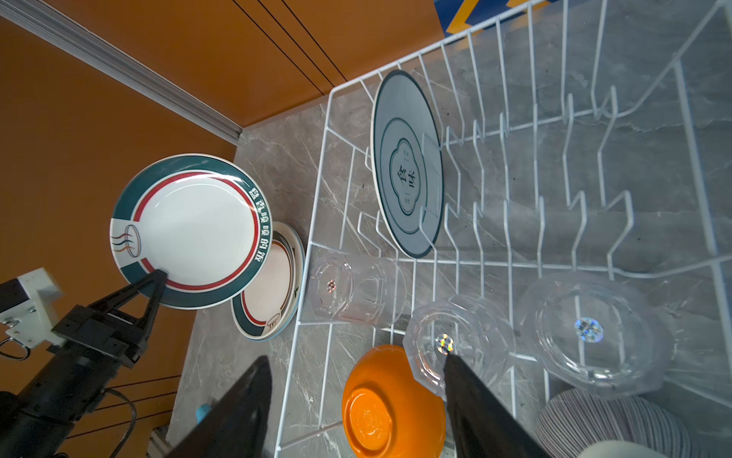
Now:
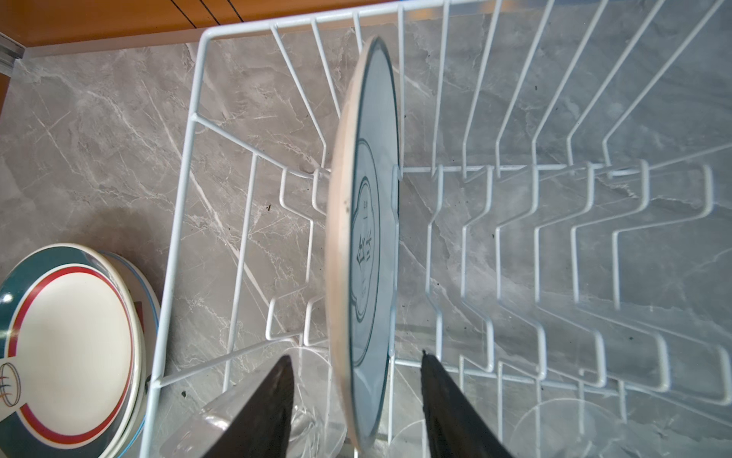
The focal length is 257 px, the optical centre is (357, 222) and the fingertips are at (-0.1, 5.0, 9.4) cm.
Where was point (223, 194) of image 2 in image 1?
[337, 183]
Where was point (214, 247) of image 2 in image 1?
[332, 213]
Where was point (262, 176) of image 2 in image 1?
[359, 168]
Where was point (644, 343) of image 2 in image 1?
[651, 241]
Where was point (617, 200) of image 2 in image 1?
[621, 136]
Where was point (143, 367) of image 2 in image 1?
[296, 282]
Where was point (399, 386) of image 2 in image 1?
[444, 284]
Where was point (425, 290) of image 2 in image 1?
[464, 222]
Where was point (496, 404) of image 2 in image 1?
[508, 291]
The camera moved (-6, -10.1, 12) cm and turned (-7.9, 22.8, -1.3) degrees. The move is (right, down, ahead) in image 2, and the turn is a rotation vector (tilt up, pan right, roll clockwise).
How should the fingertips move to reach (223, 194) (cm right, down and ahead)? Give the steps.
Same point in image 1: (337, 183)
Lens distortion: small
With the camera's turn undone = (337, 183) rotated by (7.9, -22.8, 1.3) degrees = (223, 136)
Disparity in y = 136 - 194 = -58 px
Pixels from centre = 136 - 222 = -86 px
Depth = (focal length * move down - pixels from centre * move ahead) / disparity = (257 * (-10.1) - (-86) * 12) / (-58) = (-2595.7 - (-1032)) / (-58) = -1563.7 / (-58) = 27.0 cm
Right of the camera ≈ -14.1 cm
Down from the camera ≈ -2.7 cm
From the fingertips = (right, down, depth) - fingertips = (-14.1, -2.7, 27.0) - (-0.1, 5.0, 9.4) = (-14.0, -7.7, 17.6) cm
If I closed now, would that point be between the fingertips? no
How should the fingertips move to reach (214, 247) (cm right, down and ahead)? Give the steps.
Same point in image 1: (332, 213)
Lens distortion: small
With the camera's turn undone = (332, 213) rotated by (7.9, -22.8, 1.3) degrees = (217, 171)
Disparity in y = 171 - 247 = -76 px
Pixels from centre = 171 - 222 = -51 px
Depth = (focal length * move down - pixels from centre * move ahead) / disparity = (257 * (-10.1) - (-51) * 12) / (-76) = (-2595.7 - (-612)) / (-76) = -1983.7 / (-76) = 26.1 cm
Right of the camera ≈ -14.4 cm
Down from the camera ≈ 2.4 cm
From the fingertips = (right, down, depth) - fingertips = (-14.4, 2.4, 26.1) - (-0.1, 5.0, 9.4) = (-14.3, -2.6, 16.7) cm
If I closed now, would that point be between the fingertips? no
